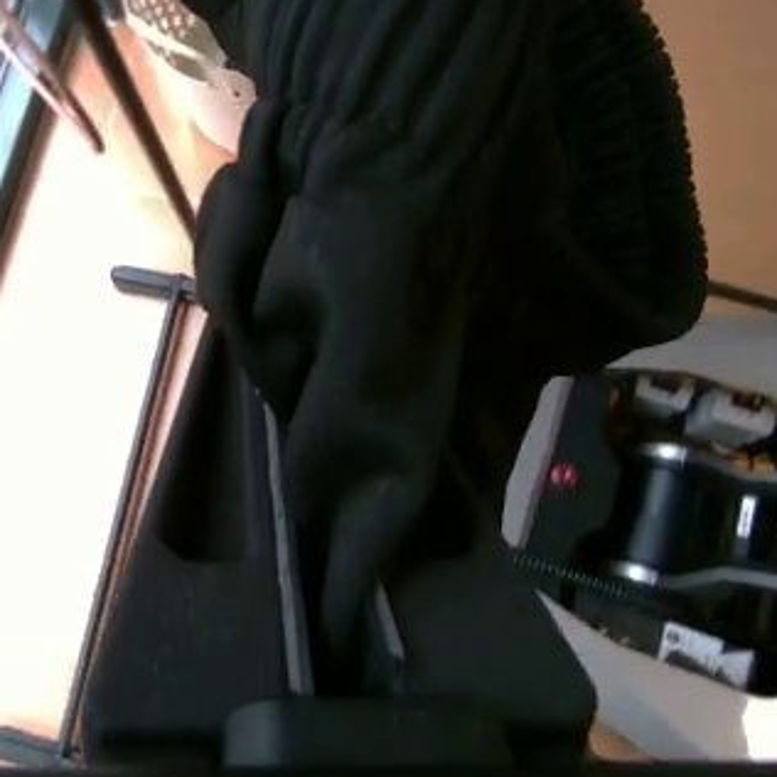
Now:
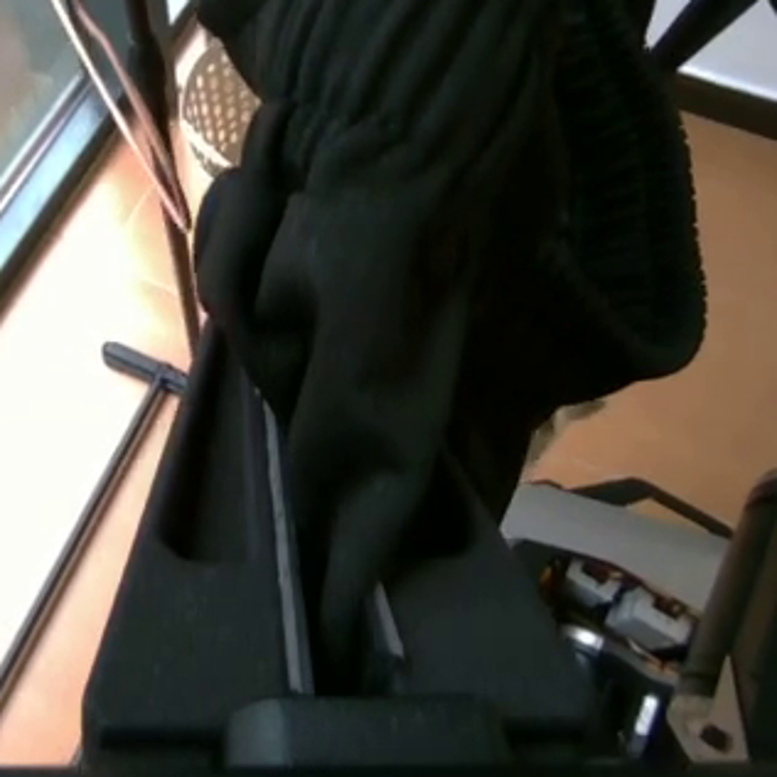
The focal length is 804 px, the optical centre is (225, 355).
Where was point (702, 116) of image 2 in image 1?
out of view
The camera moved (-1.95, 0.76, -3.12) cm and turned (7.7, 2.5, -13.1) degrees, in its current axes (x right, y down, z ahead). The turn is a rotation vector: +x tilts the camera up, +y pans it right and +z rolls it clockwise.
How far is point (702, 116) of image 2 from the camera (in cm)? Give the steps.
Match in image 1: out of view, so can't triangulate
Depth by eye ≈ 162.7 cm
